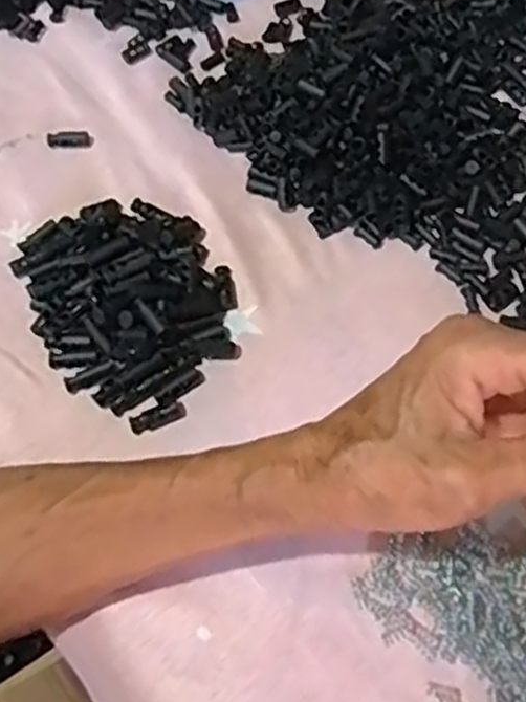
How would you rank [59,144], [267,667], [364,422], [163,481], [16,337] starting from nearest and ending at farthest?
[364,422] → [163,481] → [267,667] → [16,337] → [59,144]

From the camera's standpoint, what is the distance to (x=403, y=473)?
10.56 inches

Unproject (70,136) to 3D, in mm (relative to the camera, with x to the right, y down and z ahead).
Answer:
(-119, -133, 474)

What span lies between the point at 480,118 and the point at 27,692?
0.57 metres

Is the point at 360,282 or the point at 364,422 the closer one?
the point at 364,422

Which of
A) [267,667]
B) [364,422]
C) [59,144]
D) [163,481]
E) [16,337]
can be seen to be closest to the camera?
[364,422]

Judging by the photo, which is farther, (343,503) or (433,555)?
(433,555)

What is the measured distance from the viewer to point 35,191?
46.0 centimetres

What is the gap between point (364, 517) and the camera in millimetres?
280

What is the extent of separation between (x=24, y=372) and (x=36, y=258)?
0.211 ft

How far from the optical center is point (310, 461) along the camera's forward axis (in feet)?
0.96

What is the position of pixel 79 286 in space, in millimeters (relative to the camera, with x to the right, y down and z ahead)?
(-96, -35, 414)

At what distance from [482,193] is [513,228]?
0.03 meters

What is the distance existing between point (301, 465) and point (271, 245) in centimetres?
17.7

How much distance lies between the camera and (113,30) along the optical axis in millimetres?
514

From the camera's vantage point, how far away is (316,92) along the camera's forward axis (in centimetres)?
44.0

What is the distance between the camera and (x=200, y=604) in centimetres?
36.1

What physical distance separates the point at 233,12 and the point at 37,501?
355 mm

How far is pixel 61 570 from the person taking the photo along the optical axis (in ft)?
1.10

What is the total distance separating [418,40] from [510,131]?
84 millimetres

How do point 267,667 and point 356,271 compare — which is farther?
point 356,271

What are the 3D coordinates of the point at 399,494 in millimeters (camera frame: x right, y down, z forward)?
(46, 46, 270)

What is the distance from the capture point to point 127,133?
0.47 m
